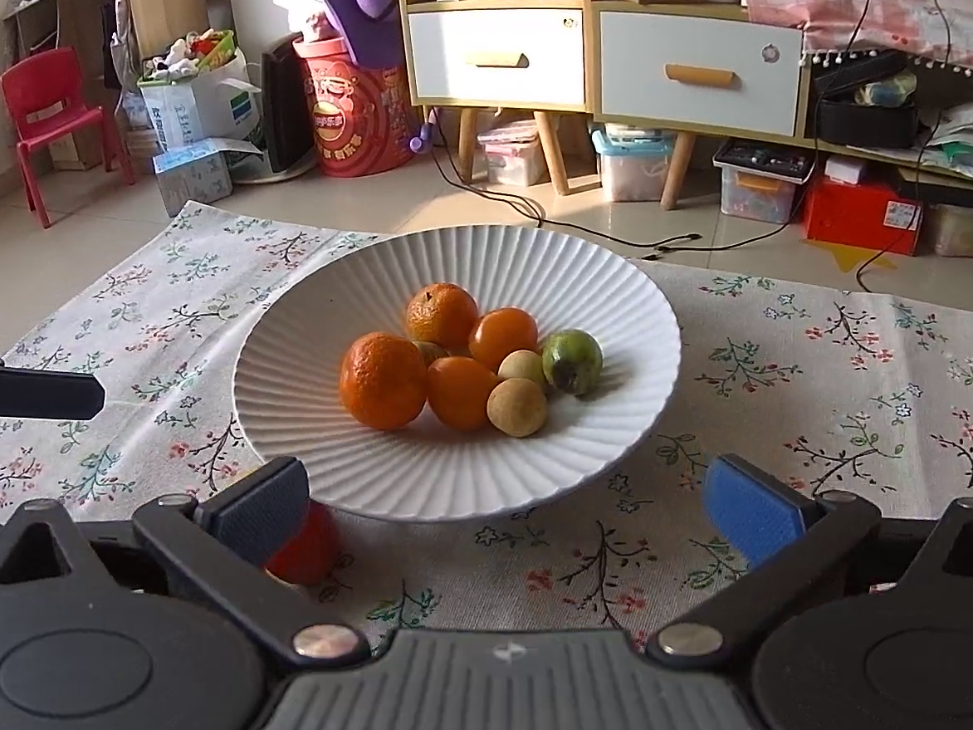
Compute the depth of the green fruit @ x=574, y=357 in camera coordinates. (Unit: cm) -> roughly 25.9 centimeters
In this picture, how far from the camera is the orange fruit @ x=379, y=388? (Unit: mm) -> roughly 251 millimeters
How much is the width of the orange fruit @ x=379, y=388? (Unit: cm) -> roughly 3.8 centimeters
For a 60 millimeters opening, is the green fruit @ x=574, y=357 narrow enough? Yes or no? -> yes
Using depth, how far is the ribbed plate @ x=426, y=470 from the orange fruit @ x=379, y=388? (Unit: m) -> roughly 0.039 meters
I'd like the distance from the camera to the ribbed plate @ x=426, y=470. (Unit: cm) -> roughly 24.2 centimeters
